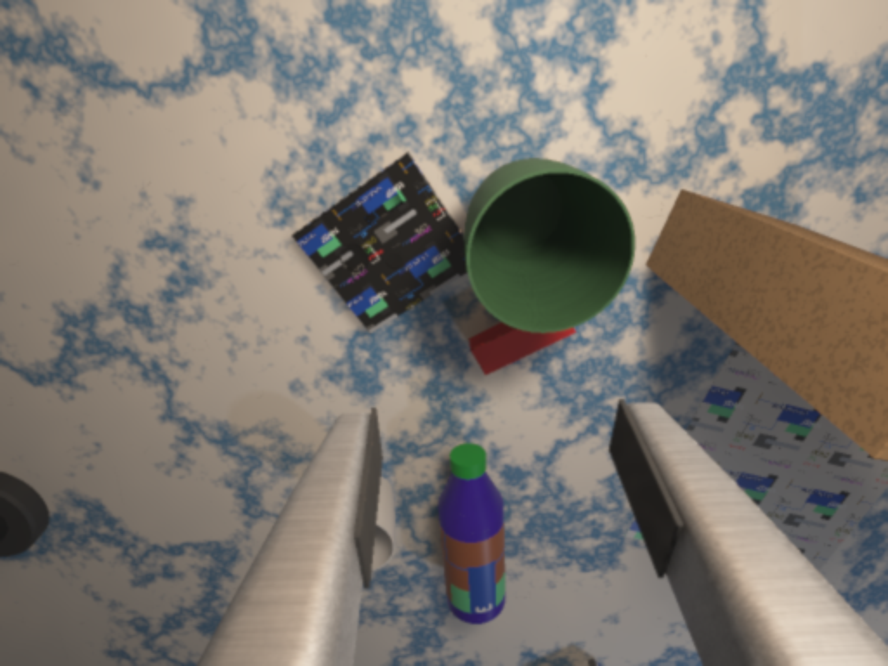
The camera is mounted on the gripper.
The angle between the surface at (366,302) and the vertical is 90°.
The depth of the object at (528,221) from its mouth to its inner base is 11cm.
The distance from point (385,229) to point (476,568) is 29cm.
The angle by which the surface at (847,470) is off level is 0°.
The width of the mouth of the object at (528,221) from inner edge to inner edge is 8cm.
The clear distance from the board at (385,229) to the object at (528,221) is 1cm.
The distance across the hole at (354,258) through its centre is 2cm.
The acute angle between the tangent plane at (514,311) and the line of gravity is 1°.
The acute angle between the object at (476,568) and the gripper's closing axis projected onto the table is 88°.
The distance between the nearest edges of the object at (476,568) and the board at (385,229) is 12cm.
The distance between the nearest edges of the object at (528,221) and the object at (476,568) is 15cm.
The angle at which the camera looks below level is 65°.
